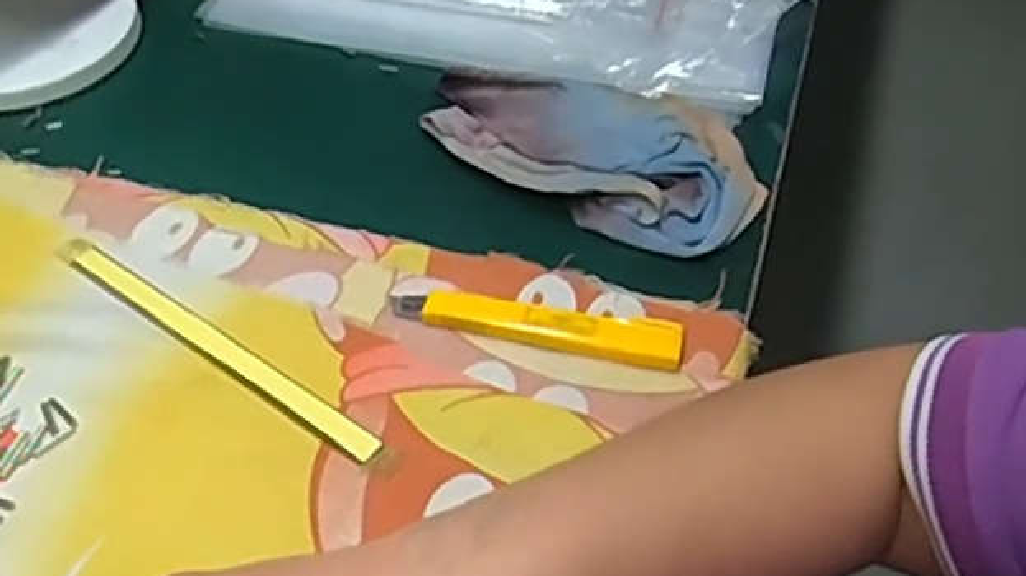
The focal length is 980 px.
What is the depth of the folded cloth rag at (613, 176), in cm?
50.7
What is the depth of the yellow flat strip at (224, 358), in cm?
41.7
